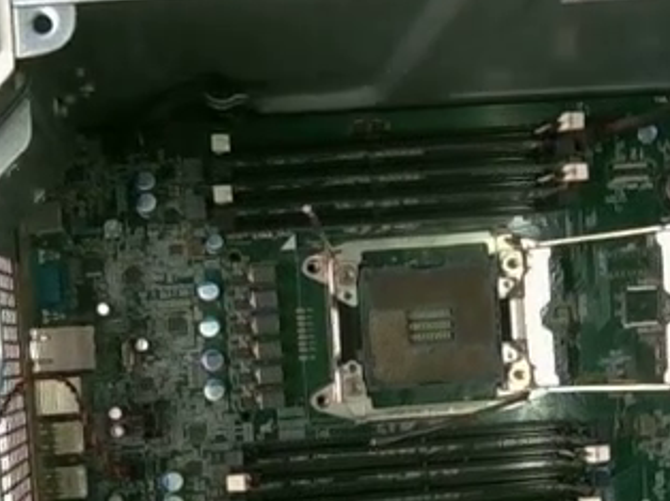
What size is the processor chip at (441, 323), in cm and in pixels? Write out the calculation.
Actual span ≈ 5.7 cm
Edges: (363, 331), (499, 318)
Span in the image = sqrt((499 - 363)^2 + (331 - 318)^2) = 137 px
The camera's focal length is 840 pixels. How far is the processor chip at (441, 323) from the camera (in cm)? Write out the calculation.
Distance from the camera = focal length * actual span / span in the image = 840 * 5.7 / 137 = 34.9 cm
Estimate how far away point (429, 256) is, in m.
0.351
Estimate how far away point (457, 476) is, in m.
0.350
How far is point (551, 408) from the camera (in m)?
0.354
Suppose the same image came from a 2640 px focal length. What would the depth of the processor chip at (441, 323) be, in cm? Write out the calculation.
Distance from the camera = focal length * actual span / span in the image = 2640 * 5.7 / 137 = 109.8 cm
